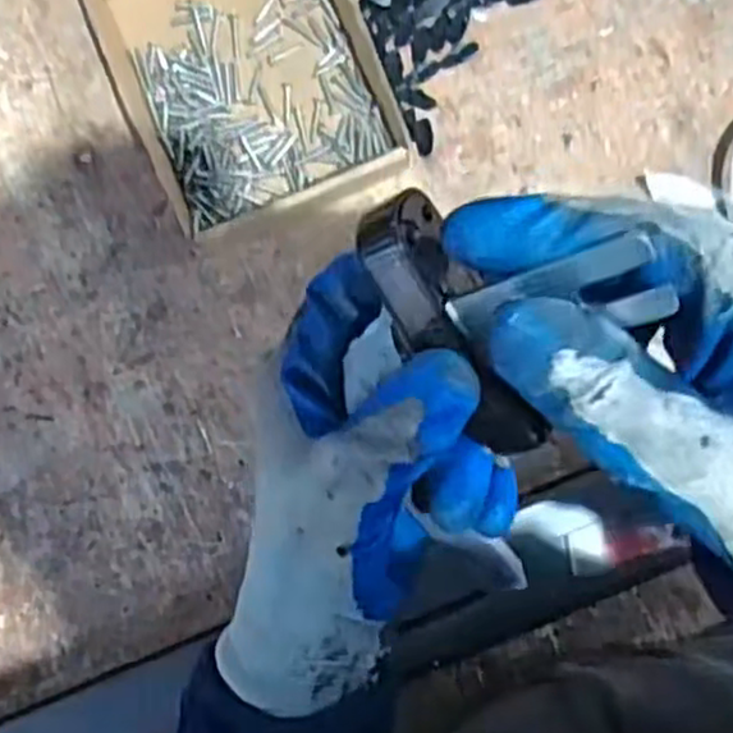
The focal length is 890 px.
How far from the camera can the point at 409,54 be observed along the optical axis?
1.687 ft

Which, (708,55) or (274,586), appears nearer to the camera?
(274,586)

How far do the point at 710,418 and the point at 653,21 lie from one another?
364 millimetres

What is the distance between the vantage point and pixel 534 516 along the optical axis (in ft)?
1.433

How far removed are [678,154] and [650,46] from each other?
62 millimetres

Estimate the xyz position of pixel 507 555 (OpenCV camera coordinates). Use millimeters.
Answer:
(50, 67, 316)

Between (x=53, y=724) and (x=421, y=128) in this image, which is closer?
(x=53, y=724)

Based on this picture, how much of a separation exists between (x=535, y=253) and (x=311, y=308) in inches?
3.29

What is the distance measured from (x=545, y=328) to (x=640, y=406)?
0.099ft

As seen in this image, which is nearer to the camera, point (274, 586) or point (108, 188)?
point (274, 586)

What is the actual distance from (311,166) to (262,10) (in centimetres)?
9.6

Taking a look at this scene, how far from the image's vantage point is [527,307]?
0.225 m

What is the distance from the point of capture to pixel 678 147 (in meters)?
0.506

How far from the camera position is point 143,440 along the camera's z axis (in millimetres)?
516

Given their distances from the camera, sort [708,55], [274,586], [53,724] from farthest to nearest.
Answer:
[708,55], [53,724], [274,586]

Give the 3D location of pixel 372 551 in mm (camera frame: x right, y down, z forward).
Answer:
(2, 58, 274)

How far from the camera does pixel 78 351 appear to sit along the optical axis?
51.9 centimetres

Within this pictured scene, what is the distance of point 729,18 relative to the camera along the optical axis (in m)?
0.508

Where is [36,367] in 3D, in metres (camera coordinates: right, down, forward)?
(-0.198, 0.001, 0.521)

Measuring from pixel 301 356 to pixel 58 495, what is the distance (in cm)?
29.2

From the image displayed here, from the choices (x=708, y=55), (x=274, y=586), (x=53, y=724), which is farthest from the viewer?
(x=708, y=55)

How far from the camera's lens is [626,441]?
22.6 cm

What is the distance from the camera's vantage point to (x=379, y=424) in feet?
0.841
